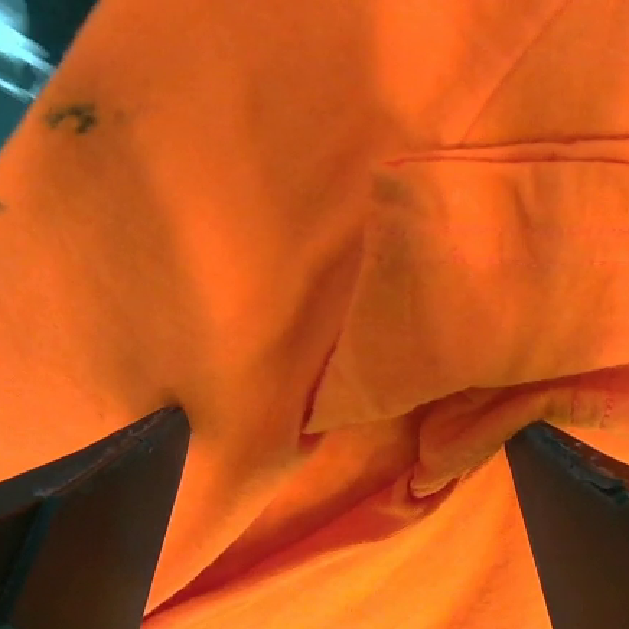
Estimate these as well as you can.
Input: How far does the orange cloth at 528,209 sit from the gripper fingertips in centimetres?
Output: 7.0 cm
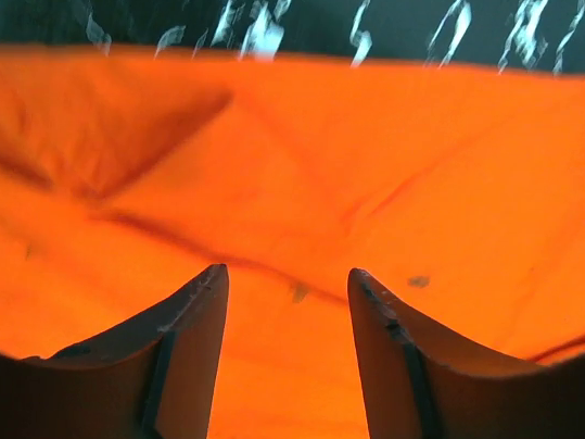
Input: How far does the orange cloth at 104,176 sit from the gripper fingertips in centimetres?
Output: 10.3 cm
